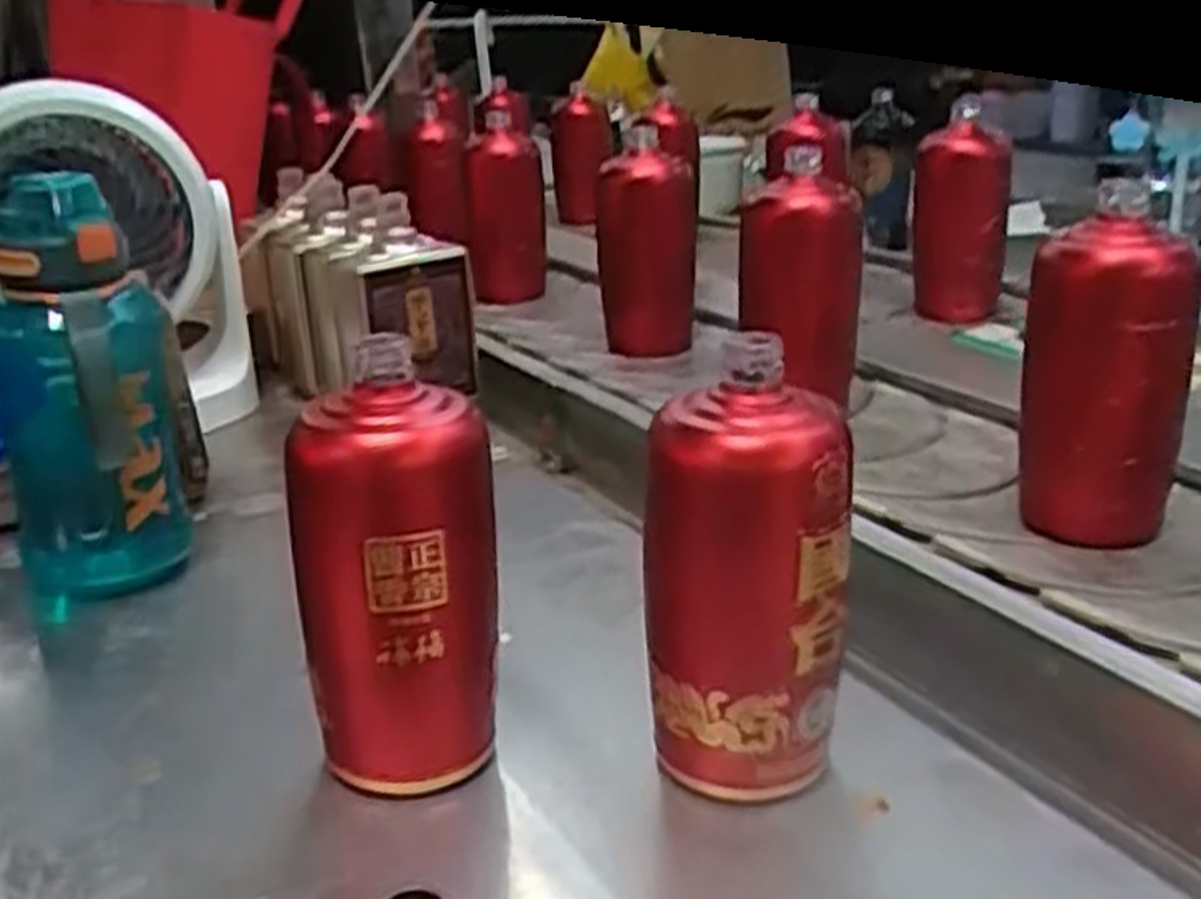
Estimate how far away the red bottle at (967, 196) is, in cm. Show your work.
Opposite edges: (968, 94), (955, 325)
Physical span ≈ 21.3 cm
Span in pixels = sqrt((968 - 955)^2 + (325 - 94)^2) = 231 px
Focal length ≈ 1170 px
Depth = focal length * physical span / span in pixels = 1170 * 21.3 / 231 = 107.9 cm
